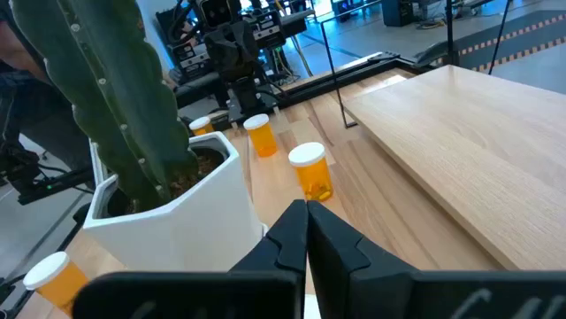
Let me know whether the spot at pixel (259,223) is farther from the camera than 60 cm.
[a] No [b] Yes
a
